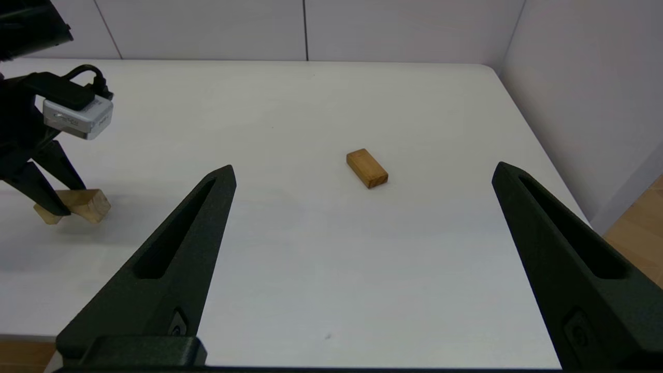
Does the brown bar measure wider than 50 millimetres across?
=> Nope
